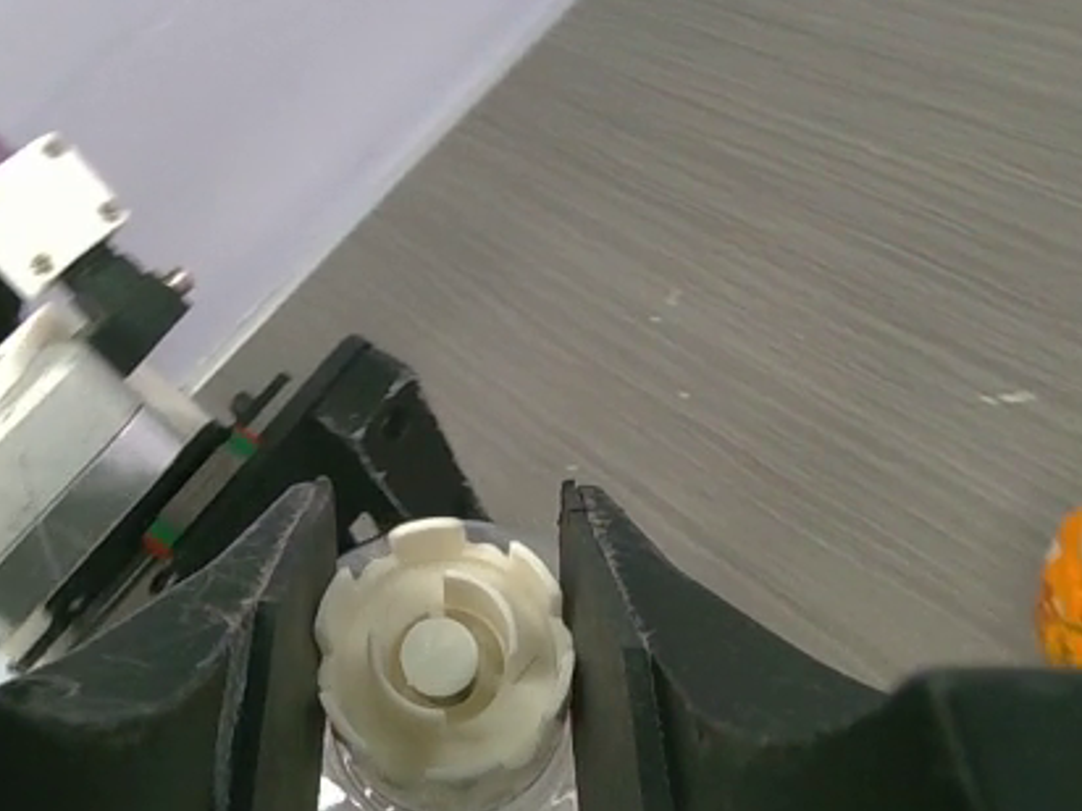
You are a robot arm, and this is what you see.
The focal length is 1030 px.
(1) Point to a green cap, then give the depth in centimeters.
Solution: I can't tell, because I don't see any green cap.
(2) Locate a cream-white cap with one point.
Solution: (x=442, y=652)
